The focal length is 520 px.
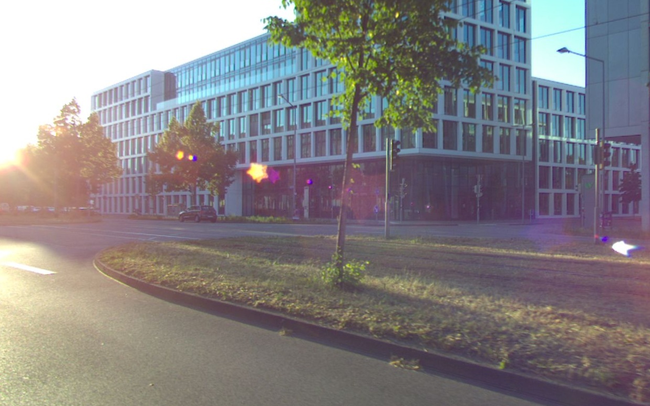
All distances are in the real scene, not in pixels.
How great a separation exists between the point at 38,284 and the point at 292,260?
4.86 m

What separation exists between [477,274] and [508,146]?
1977 inches

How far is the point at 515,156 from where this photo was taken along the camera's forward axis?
55946 mm

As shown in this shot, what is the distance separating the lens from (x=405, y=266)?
1092 cm

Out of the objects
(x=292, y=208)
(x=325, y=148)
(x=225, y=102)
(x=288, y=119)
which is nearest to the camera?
(x=292, y=208)

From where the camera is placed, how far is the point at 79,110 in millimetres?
49718

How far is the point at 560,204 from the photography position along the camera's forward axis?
6698 cm

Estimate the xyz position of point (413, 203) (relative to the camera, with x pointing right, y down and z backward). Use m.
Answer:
(9.59, 0.06, -55.39)

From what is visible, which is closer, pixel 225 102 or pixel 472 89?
pixel 472 89

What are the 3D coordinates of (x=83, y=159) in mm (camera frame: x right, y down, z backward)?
(-21099, -3727, -49099)

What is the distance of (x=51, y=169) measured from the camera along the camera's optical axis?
163 feet

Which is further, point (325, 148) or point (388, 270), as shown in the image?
point (325, 148)

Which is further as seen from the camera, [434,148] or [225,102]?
[225,102]

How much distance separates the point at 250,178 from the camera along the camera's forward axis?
78.2m

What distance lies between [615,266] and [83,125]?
47.4 m

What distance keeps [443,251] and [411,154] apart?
37.4m

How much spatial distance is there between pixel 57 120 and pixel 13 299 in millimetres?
44943

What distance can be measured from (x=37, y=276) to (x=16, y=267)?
2.25 metres

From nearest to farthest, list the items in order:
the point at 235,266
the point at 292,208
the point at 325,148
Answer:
the point at 235,266
the point at 292,208
the point at 325,148

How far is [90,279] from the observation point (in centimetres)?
1071

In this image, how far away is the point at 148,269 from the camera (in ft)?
32.3

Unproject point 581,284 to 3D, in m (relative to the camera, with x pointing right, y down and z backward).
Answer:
(4.15, 1.28, -8.08)

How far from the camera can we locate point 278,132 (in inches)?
2634
